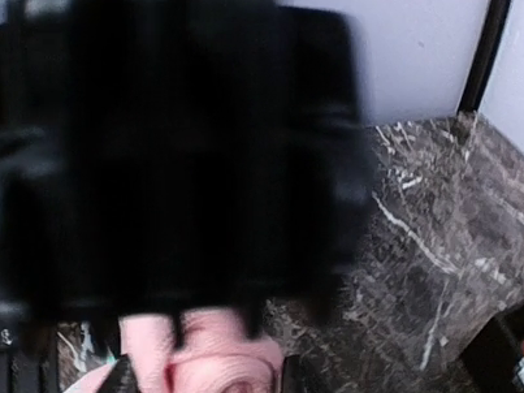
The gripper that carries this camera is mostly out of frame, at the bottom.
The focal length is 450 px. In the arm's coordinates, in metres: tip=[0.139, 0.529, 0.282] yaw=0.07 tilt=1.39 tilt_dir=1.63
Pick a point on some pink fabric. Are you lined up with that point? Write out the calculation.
Pink fabric: pixel (209, 392)
Where the gripper would land if it went straight down: (215, 375)
Error right in the image ≈ -0.002 m
Error up in the image ≈ -0.010 m
Image right, in the arm's axes = (cos(yaw), sin(yaw)) = (cos(0.07), sin(0.07)) = (0.998, 0.070)
Image up, in the arm's axes = (-sin(yaw), cos(yaw)) = (-0.070, 0.998)
Move = error right · image right + error up · image up = -0.002 · (0.998, 0.070) + (-0.010) · (-0.070, 0.998) = (-0.001, -0.010) m
Target = tip + move = (0.139, 0.529) + (-0.001, -0.010) = (0.138, 0.519) m
Distance to move = √((-0.001)² + (-0.010)²) = 0.010 m
Lined up (within 0.02 m)? 0.010 < 0.02, so yes
